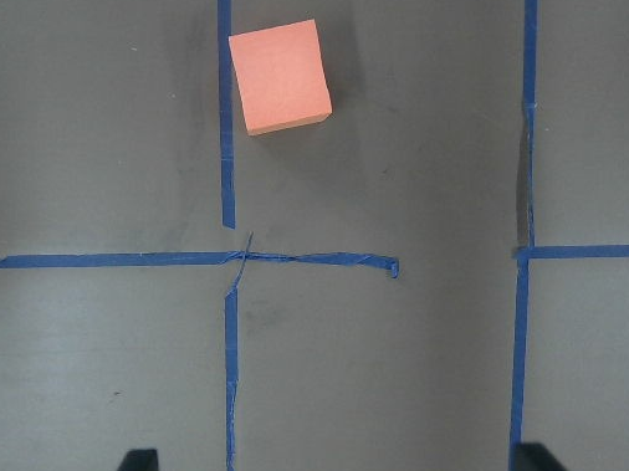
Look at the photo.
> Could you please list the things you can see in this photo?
A block, blue tape, a grey surface, and dark gripper tips.
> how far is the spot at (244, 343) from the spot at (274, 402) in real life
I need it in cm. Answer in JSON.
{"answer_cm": 5.5}
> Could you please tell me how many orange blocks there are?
Just one.
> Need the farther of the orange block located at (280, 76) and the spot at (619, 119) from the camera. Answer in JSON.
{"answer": "spot at (619, 119)"}
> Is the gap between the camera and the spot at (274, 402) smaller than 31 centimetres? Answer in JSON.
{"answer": false}
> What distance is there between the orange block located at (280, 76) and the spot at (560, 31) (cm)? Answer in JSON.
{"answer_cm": 23.1}
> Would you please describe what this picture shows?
It shows a salmon-orange block resting on a grey surface marked with strips of blue tape, with two dark gripper tips just visible at the bottom edge.
